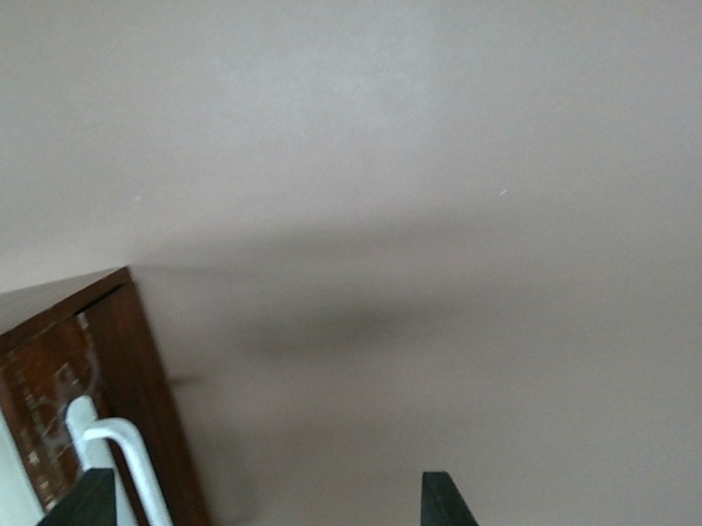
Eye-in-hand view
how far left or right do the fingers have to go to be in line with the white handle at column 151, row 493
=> About 9.6 centimeters to the left, I think.
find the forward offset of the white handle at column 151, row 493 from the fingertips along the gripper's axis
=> Around 19.0 centimeters forward.
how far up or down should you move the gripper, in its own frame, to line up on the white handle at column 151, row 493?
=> Target offset 12.9 centimeters down.
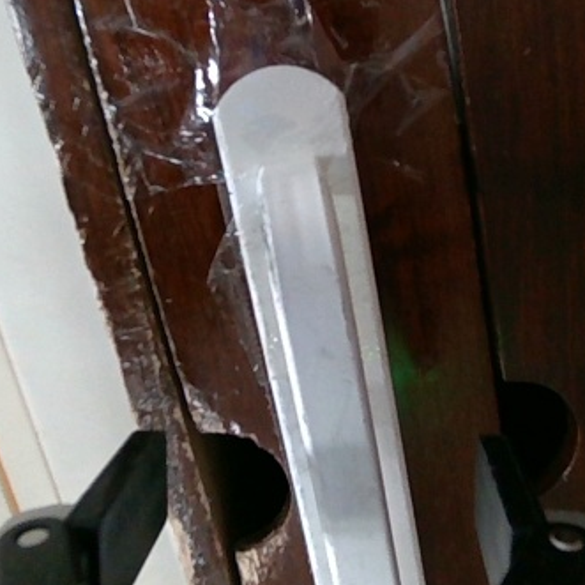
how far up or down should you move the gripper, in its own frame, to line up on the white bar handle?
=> Target offset 3.8 centimeters up.
